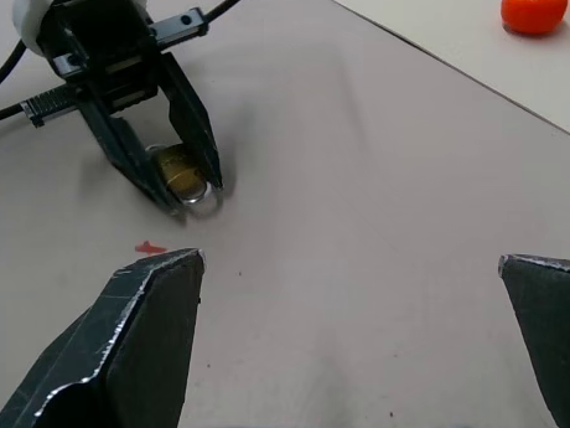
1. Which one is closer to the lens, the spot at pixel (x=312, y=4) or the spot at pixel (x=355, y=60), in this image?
The spot at pixel (x=355, y=60) sits closer.
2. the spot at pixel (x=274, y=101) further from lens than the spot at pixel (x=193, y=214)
Yes.
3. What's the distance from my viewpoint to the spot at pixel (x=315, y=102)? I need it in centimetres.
Approximately 30.7 cm.
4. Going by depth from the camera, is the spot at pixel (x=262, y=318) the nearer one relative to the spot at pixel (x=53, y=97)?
Yes.
